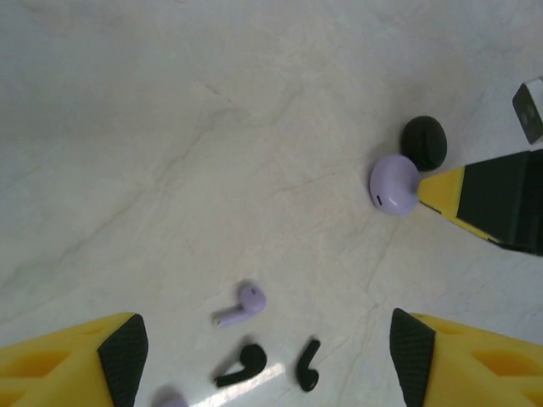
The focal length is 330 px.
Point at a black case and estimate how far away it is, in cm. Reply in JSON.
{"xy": [424, 142], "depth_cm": 28.3}
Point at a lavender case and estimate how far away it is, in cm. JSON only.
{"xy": [395, 183], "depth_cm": 25.5}
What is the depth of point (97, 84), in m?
0.163
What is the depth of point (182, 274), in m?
0.181
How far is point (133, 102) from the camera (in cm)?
17.2
